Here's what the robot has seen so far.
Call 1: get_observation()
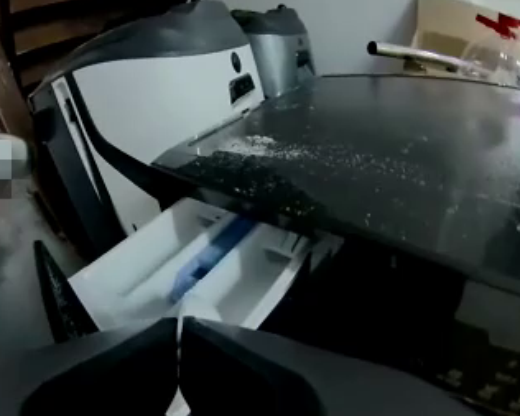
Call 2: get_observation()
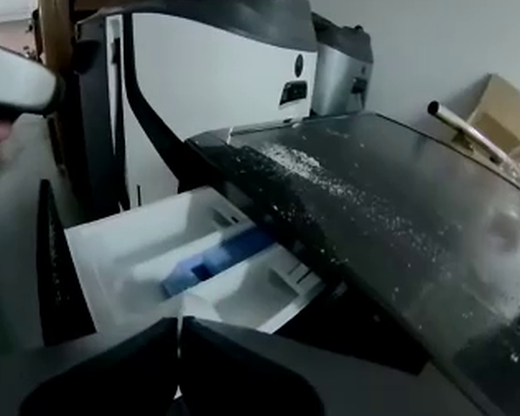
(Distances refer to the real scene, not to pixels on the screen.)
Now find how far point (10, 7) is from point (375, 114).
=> ~527.6cm
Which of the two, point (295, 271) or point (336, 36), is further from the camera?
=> Point (336, 36)
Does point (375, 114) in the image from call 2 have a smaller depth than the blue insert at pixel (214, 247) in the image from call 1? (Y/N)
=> N
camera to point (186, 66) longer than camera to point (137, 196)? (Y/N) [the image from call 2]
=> N
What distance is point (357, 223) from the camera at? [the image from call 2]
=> ~18.9cm
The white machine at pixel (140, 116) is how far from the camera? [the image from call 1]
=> ~45.0cm
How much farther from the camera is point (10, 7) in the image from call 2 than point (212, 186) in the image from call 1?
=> 174.8cm
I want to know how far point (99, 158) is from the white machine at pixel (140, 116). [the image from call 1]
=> ~18.3cm
